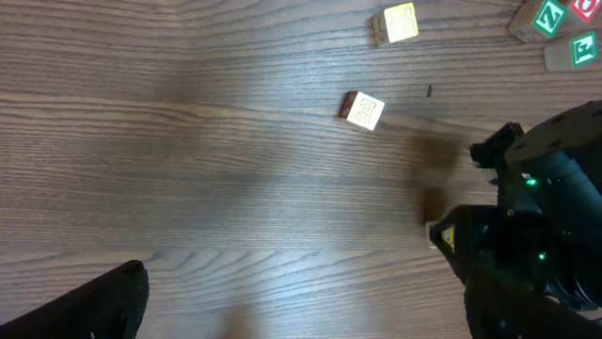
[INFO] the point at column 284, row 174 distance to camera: 33.5 centimetres
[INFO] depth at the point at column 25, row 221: 30.8 centimetres
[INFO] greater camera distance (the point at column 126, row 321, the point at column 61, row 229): the point at column 61, row 229
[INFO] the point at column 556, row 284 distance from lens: 20.0 centimetres
